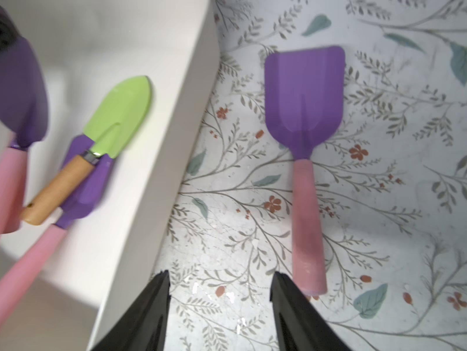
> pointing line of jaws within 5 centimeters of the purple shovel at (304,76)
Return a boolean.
False
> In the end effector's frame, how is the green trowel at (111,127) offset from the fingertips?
Left by 13.4 centimeters, up by 2.8 centimeters, forward by 16.8 centimeters
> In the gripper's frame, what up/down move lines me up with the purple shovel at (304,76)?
Up by 8.1 centimeters
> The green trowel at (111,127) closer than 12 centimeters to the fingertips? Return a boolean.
False
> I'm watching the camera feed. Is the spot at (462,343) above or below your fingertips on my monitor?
Below
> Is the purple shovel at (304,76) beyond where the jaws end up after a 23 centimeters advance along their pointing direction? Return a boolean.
False
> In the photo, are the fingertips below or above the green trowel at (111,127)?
Below
